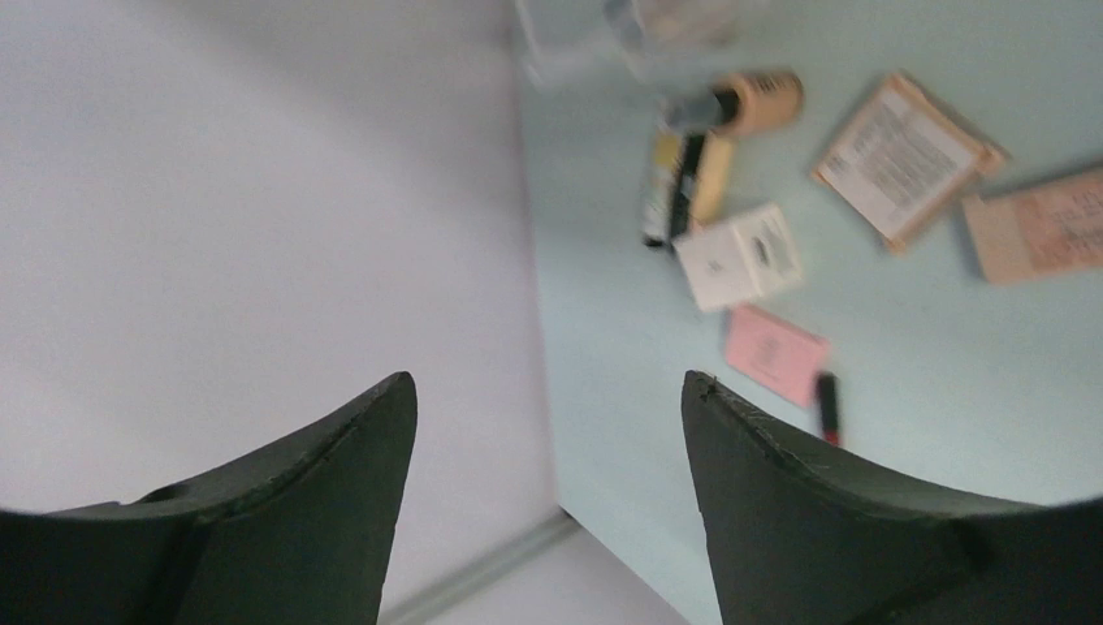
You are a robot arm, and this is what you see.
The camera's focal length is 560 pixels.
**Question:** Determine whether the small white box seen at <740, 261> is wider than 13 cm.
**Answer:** nope

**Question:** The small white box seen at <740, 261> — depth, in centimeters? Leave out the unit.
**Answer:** 35.4

